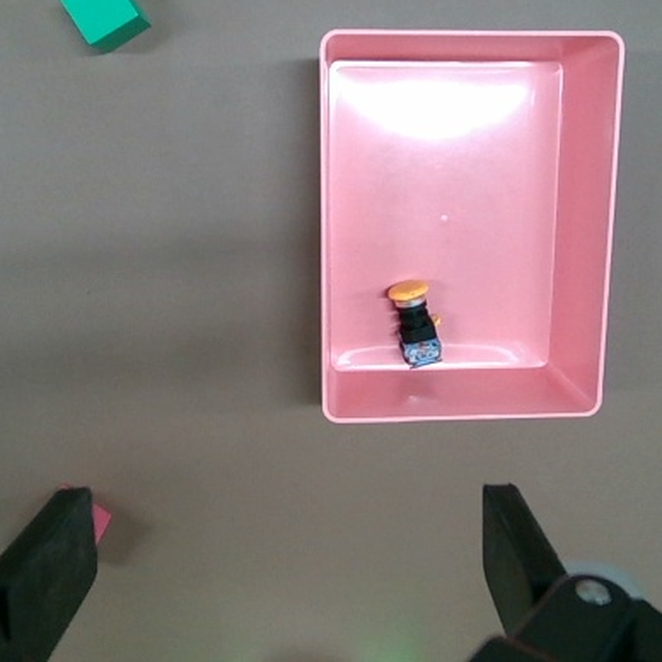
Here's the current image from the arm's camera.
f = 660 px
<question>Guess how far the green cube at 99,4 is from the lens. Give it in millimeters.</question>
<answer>546</answer>
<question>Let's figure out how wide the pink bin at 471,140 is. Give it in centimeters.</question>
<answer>25.5</answer>
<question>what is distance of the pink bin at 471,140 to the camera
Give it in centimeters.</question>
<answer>62.1</answer>
